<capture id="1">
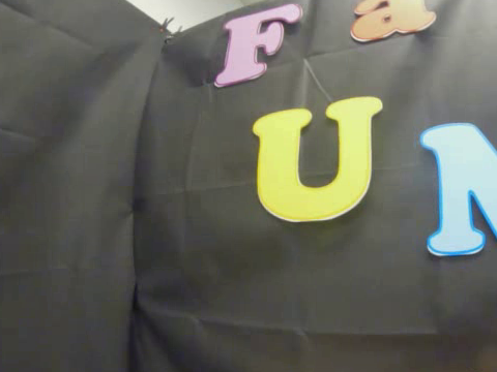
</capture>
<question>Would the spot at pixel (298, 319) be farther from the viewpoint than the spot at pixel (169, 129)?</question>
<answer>No.</answer>
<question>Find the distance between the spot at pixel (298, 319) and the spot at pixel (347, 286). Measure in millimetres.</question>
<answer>166 mm.</answer>
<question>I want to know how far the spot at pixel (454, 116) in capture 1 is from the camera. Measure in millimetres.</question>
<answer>653 mm.</answer>
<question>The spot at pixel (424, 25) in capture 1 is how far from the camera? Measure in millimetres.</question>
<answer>782 mm.</answer>
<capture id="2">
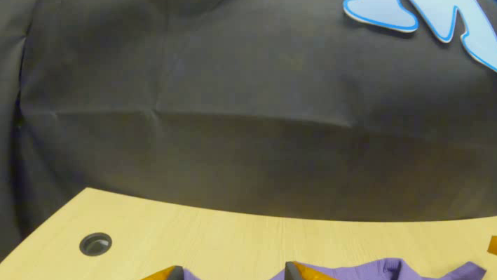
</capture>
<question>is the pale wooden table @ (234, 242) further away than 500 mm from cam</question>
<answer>No.</answer>
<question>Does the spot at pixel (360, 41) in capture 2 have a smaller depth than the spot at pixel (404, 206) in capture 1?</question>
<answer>Yes.</answer>
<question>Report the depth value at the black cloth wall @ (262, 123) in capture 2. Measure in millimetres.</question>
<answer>346 mm.</answer>
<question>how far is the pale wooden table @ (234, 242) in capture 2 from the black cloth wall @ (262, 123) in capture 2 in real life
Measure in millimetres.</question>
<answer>213 mm.</answer>
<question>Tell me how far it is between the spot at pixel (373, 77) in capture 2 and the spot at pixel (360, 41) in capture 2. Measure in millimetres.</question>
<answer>64 mm.</answer>
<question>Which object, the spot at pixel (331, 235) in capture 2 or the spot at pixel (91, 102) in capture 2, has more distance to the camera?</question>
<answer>The spot at pixel (91, 102) in capture 2.</answer>
